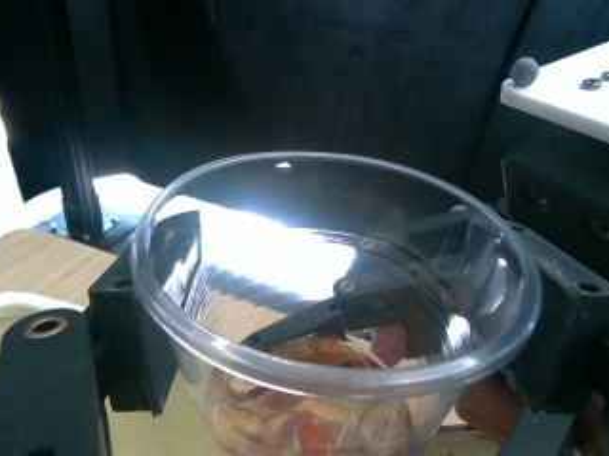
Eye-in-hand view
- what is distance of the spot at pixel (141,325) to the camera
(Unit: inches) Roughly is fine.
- I'd say 3 in.
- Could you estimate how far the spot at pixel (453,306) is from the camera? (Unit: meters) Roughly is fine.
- Somewhere near 0.11 m.
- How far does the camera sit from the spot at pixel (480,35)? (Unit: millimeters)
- 928 mm, roughly.
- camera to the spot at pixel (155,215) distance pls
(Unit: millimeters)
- The depth is 91 mm.
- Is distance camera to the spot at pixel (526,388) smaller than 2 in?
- No
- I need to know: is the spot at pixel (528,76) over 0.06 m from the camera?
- Yes
